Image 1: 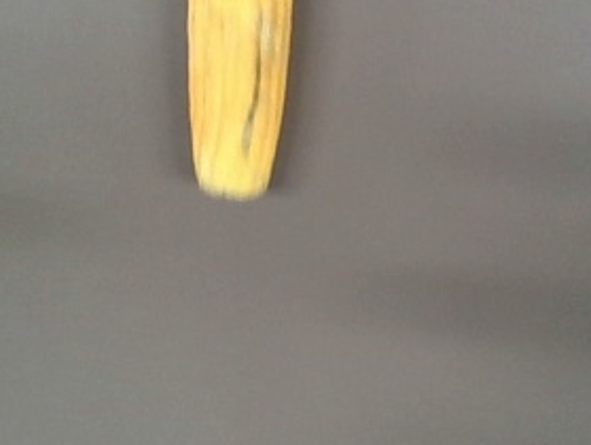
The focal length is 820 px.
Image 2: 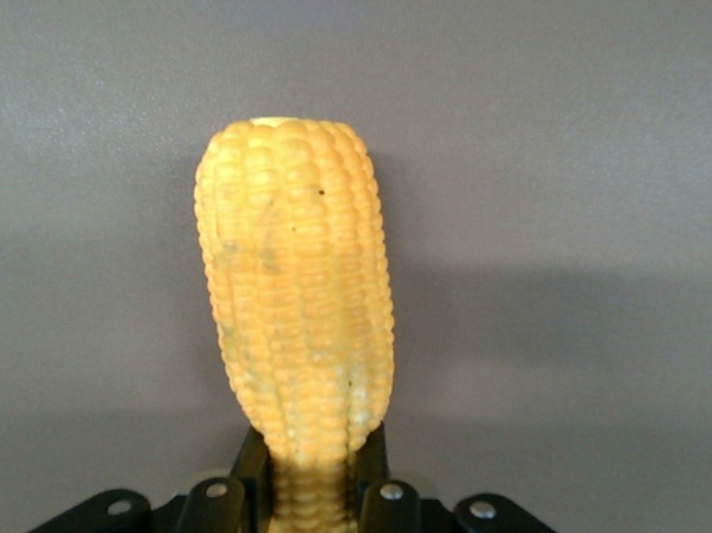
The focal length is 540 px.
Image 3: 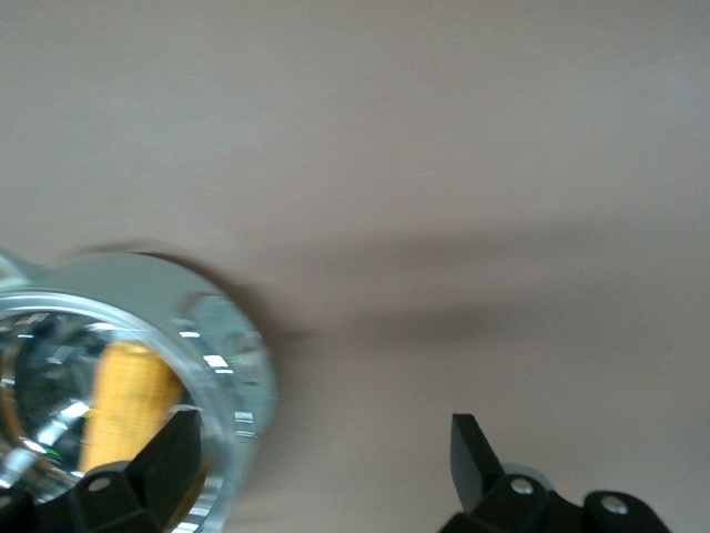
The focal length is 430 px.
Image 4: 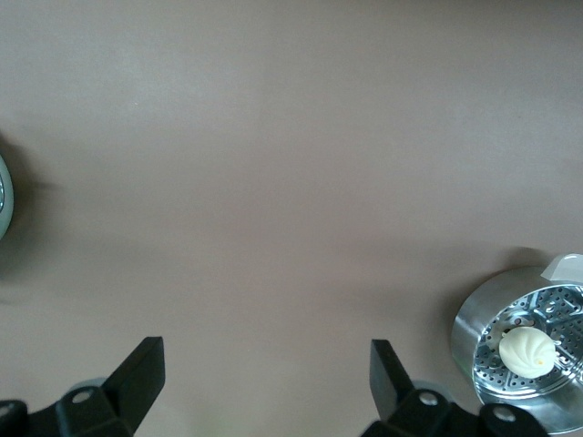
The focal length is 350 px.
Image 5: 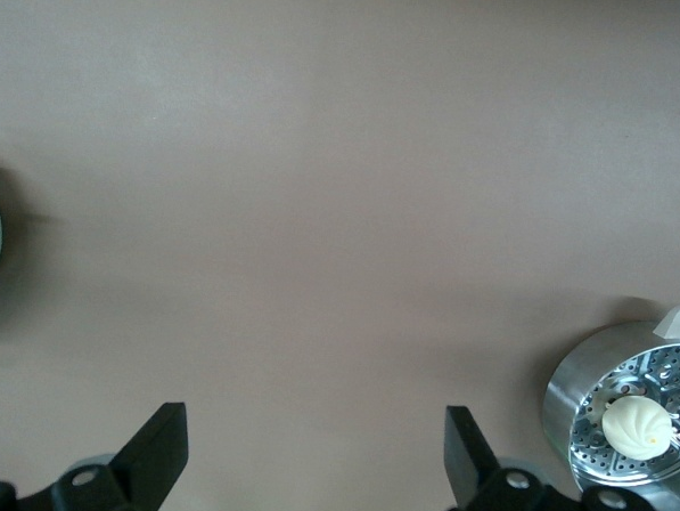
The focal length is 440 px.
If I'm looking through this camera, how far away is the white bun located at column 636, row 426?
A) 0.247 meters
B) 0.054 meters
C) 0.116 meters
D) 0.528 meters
D
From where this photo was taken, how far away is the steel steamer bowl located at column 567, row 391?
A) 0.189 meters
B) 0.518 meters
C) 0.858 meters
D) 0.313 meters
B
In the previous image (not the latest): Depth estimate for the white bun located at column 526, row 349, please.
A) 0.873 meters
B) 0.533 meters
B
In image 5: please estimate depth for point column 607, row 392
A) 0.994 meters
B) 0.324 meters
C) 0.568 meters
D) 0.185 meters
C
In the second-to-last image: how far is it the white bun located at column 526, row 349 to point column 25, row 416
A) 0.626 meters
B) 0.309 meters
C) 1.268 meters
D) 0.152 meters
A
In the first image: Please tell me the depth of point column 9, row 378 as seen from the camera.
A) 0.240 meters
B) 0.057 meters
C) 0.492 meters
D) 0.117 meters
C
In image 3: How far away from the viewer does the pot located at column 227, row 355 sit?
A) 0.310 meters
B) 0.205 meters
A
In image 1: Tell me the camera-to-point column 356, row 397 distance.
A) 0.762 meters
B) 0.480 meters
B
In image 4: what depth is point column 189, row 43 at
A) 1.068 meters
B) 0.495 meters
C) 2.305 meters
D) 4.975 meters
B
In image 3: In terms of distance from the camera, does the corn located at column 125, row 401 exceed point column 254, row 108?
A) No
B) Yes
A
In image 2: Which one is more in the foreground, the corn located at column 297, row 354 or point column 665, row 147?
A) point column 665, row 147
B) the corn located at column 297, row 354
B
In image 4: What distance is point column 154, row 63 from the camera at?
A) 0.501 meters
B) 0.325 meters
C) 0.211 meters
A
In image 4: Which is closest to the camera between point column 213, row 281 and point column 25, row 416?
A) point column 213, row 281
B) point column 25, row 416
B
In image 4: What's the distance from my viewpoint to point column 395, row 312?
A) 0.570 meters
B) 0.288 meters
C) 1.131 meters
A
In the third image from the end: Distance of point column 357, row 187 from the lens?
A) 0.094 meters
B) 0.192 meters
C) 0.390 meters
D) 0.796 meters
C
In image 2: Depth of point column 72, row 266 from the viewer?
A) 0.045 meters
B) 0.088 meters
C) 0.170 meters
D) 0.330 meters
C
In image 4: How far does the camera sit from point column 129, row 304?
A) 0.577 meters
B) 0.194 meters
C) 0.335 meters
A
